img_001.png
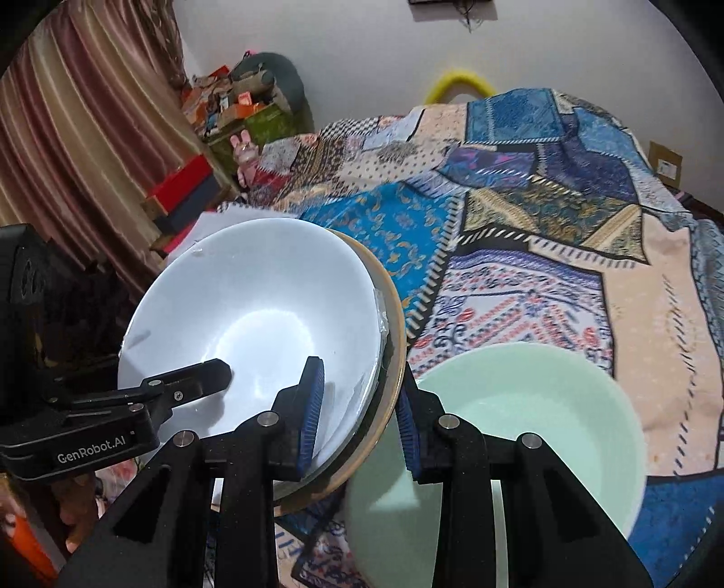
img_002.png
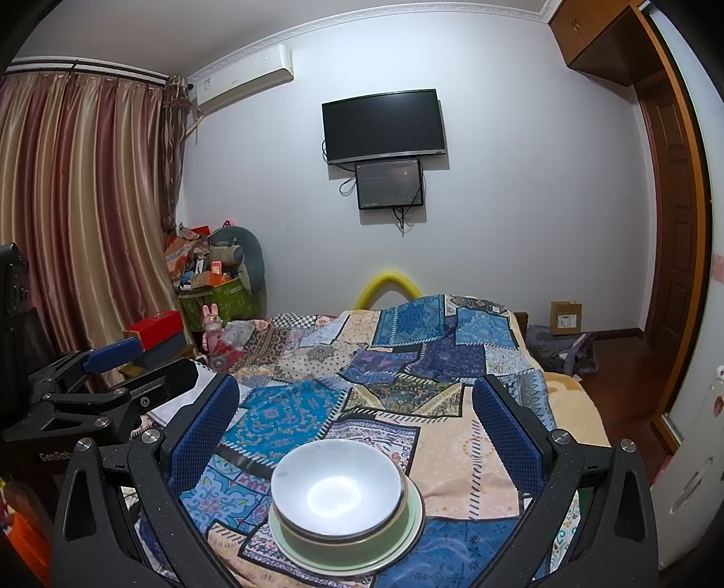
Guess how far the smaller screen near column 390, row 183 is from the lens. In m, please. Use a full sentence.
The smaller screen near column 390, row 183 appears at a camera distance of 1.551 m.
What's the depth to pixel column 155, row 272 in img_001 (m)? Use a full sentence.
Measured from the camera, pixel column 155, row 272 in img_001 is 1.317 m away.
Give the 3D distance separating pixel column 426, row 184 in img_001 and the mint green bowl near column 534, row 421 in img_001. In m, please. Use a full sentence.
The segment joining pixel column 426, row 184 in img_001 and the mint green bowl near column 534, row 421 in img_001 has a length of 0.326 m.
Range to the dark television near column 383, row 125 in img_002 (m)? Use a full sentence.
From where the picture was taken, the dark television near column 383, row 125 in img_002 is about 1.444 m away.
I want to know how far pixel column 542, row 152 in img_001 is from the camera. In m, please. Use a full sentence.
The distance between the lens and pixel column 542, row 152 in img_001 is 0.424 m.
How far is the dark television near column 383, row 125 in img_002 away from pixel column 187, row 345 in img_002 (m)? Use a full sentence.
Going straight from the dark television near column 383, row 125 in img_002 to pixel column 187, row 345 in img_002 covers 1.635 m.
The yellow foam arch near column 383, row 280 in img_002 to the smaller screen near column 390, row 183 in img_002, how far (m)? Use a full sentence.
The straight-line distance between the yellow foam arch near column 383, row 280 in img_002 and the smaller screen near column 390, row 183 in img_002 is 0.616 m.
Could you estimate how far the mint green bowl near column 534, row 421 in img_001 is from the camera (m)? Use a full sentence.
From where the picture was taken, the mint green bowl near column 534, row 421 in img_001 is about 0.139 m away.
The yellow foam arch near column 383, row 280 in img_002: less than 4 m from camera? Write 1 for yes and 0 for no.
1
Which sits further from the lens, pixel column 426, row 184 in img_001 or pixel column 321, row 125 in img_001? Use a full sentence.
Out of pixel column 321, row 125 in img_001 and pixel column 426, row 184 in img_001, the one further from the camera is pixel column 321, row 125 in img_001.
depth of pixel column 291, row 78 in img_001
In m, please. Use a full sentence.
The camera is separated from pixel column 291, row 78 in img_001 by 1.200 m.
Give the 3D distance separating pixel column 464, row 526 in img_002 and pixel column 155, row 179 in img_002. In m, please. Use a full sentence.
A straight line from pixel column 464, row 526 in img_002 to pixel column 155, row 179 in img_002 would be 2.519 m long.
